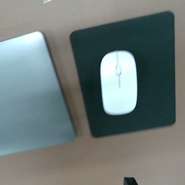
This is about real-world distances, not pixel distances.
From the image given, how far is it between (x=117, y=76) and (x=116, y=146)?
0.153 metres

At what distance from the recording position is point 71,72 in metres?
0.361

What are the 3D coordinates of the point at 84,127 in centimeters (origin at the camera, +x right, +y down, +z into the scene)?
(-1.6, 6.9, 40.4)

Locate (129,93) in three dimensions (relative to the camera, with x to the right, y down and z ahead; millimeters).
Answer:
(63, 2, 366)

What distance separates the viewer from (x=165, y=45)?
13.81 inches

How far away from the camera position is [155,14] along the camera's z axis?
0.332 m

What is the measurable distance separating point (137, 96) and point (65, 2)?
200 millimetres

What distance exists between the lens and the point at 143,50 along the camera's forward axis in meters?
0.352

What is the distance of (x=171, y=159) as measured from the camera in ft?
1.459

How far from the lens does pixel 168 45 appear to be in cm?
35.2

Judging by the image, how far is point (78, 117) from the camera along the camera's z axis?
1.294 feet

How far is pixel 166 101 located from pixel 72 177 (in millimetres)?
253

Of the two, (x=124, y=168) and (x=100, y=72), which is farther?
(x=124, y=168)

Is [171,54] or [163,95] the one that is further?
[163,95]

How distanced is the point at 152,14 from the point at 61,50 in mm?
149

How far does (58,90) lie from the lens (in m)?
0.357

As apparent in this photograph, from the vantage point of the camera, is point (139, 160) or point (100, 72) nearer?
point (100, 72)

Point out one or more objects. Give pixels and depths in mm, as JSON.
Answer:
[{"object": "mouse", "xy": [118, 82], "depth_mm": 355}, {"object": "mat", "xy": [144, 36], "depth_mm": 343}]
